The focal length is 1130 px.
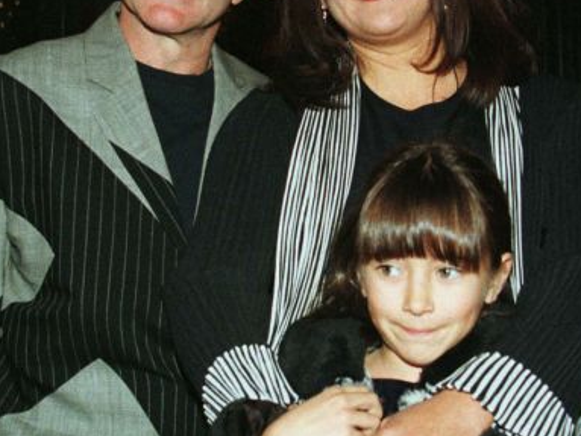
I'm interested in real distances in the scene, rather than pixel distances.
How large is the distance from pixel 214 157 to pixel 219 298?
18 centimetres

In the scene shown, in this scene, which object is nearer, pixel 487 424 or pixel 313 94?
pixel 487 424

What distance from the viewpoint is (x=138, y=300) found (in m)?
1.32

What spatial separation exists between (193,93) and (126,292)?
10.5 inches

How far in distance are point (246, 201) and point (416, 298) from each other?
9.3 inches

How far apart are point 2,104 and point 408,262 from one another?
0.57m

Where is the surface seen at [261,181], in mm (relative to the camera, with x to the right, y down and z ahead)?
(-32, -40, 1249)

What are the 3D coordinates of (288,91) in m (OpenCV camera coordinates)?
(0.00, -0.14, 1.28)

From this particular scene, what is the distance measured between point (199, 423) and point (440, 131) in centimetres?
44

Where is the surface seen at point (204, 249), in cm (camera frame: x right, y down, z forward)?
(-10, 4, 124)

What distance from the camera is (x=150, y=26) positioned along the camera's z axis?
1396mm

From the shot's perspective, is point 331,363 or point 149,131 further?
point 149,131

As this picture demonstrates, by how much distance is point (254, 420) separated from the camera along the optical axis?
3.65 feet

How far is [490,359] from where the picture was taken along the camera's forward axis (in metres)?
1.10

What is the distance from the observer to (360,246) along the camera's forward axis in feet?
3.76

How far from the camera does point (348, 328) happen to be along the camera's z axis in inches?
45.8

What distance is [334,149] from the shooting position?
1.23 metres

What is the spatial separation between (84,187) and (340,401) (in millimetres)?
453

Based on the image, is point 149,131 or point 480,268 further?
point 149,131

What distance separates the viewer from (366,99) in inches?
49.0

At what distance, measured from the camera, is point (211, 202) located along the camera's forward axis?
4.13 feet
